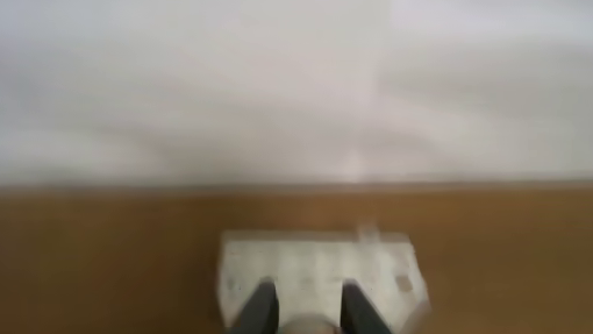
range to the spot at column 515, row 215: 49 centimeters
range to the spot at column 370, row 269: 34 centimeters
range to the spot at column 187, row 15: 33 centimeters
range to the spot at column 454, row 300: 42 centimeters
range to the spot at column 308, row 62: 37 centimeters
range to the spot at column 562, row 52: 37 centimeters
